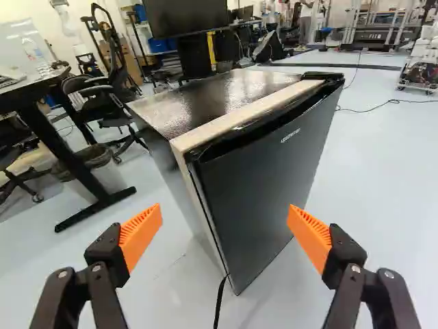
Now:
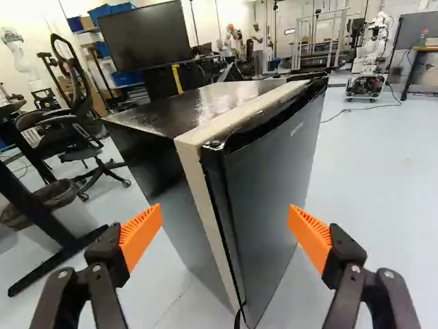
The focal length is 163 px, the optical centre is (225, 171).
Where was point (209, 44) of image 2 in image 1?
[251, 7]
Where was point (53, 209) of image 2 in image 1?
[91, 168]
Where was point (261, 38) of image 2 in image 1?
[311, 3]
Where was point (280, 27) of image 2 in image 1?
out of view
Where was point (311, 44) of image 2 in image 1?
[372, 13]
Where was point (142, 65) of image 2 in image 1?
[177, 31]
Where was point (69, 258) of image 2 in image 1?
[103, 209]
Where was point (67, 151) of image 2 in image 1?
[104, 118]
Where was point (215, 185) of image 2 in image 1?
[196, 182]
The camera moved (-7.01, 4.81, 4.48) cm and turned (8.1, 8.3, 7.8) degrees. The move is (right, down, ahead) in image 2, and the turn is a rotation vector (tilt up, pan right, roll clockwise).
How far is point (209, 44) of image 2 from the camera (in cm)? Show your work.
Match in image 1: (251, 7)
Lens distortion: too large to triangulate
Depth by eye ≈ 581.0 cm
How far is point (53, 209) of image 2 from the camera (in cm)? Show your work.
Match in image 1: (91, 168)
Lens distortion: too large to triangulate
Depth by eye ≈ 87.7 cm
